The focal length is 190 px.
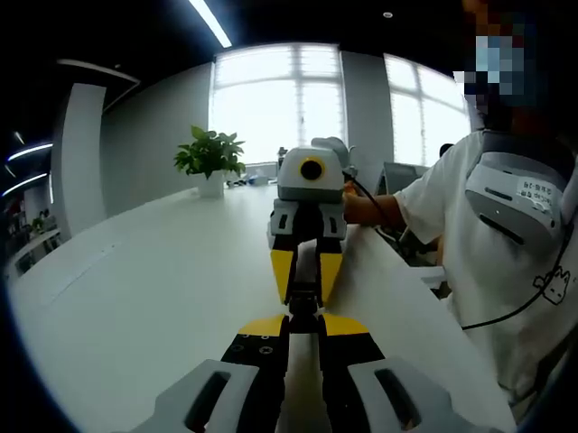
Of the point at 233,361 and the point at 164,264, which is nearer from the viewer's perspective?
the point at 233,361

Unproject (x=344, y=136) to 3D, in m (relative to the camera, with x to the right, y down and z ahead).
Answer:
(0.590, -1.166, 2.198)

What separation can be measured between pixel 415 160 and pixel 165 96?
3840 mm

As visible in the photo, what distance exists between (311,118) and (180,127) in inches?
70.61

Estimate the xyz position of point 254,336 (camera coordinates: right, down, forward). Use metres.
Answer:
(-0.022, 0.053, 0.082)

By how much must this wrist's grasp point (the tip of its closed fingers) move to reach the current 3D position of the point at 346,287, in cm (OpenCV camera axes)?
(5.9, 1.9, 8.7)

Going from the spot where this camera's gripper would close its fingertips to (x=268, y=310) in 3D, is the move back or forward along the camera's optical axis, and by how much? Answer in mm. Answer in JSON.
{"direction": "forward", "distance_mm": 55}

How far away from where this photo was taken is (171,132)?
6.549 ft

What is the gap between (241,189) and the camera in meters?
1.068

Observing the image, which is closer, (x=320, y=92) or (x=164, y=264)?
(x=164, y=264)

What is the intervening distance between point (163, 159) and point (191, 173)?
1.970 meters

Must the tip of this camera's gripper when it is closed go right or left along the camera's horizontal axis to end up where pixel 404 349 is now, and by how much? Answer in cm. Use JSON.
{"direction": "right", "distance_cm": 9.0}

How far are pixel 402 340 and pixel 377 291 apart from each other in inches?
2.93

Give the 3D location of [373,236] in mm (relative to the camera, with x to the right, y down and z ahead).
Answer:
(144, 17, 348)

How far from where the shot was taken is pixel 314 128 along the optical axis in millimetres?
2189

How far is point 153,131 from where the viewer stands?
194.7 cm

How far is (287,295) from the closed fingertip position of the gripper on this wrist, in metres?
0.034

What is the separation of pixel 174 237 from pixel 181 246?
75mm

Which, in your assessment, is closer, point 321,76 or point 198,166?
point 198,166

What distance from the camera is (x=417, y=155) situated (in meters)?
2.267

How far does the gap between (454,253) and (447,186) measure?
12.9cm

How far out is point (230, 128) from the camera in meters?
2.150

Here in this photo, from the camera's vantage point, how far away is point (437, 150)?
2.227 m

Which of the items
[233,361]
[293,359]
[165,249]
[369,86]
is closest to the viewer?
[233,361]

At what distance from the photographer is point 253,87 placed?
1968 mm

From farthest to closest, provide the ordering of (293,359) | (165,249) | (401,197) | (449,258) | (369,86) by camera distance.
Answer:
(369,86) → (401,197) → (165,249) → (449,258) → (293,359)

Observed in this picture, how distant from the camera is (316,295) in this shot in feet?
0.514
